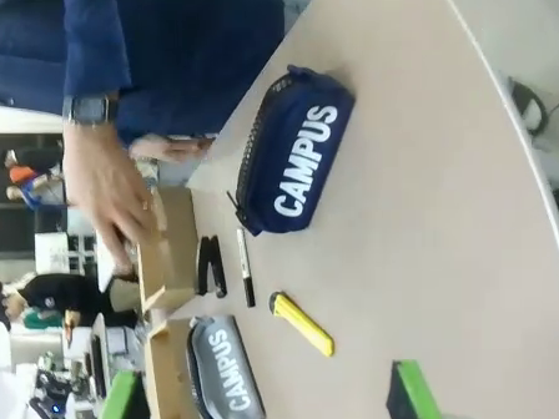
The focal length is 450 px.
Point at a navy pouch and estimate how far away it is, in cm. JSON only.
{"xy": [307, 106], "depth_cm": 47.2}
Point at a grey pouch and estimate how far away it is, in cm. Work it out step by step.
Position in the image: (226, 398)
Edges: (192, 391), (251, 371)
Size in pixels = sqrt((251 - 192)^2 + (391 - 371)^2) = 62 px
Physical size: about 10.7 cm
Depth = focal length * physical size / size in pixels = 450 * 10.7 / 62 = 77.7 cm
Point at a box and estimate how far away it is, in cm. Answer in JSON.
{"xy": [169, 258], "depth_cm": 92.1}
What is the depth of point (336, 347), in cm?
53.2
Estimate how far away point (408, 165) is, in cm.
41.6
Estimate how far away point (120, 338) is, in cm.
527.1
